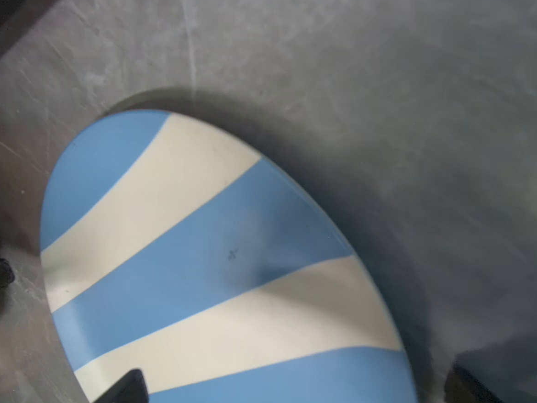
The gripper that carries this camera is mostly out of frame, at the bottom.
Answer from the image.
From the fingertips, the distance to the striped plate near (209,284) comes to 2.1 in.
